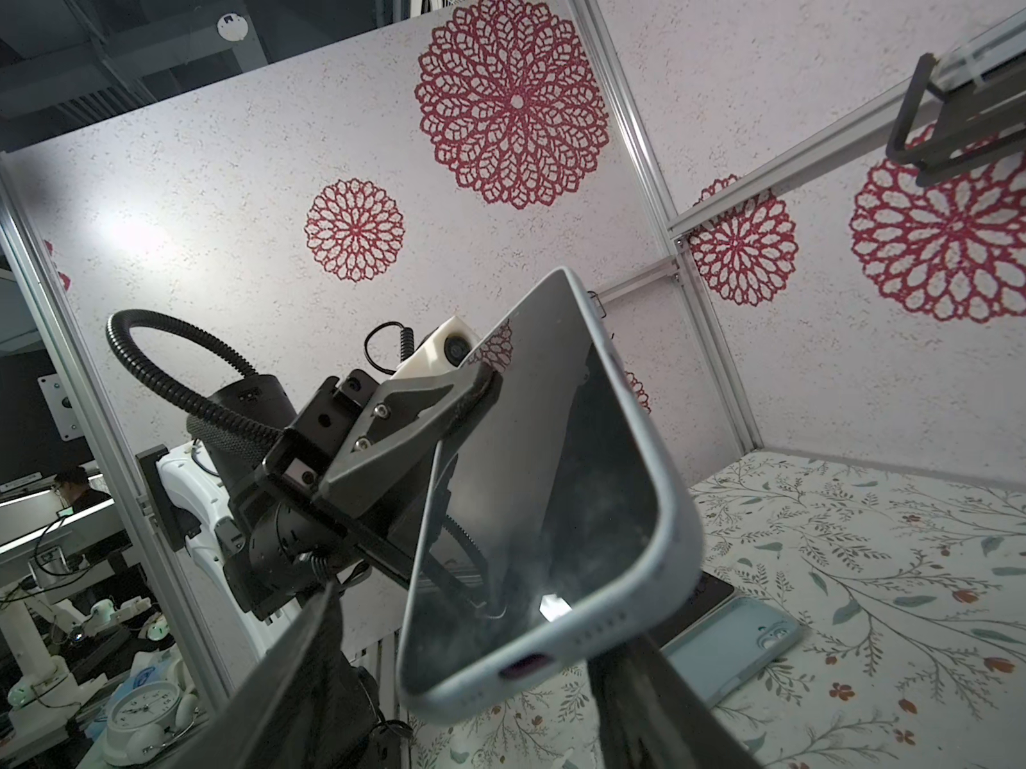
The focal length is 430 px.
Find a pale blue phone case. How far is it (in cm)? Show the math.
Pixel: (749, 631)
Endpoints: (713, 614), (756, 673)
Size in the image = sqrt((756 - 713)^2 + (673 - 614)^2) = 73 px
Real size ≈ 7.2 cm
Depth = focal length * real size / size in the image = 430 * 7.2 / 73 = 42.4 cm
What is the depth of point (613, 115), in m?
0.829
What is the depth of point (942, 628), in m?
0.365
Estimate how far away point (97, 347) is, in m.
0.679
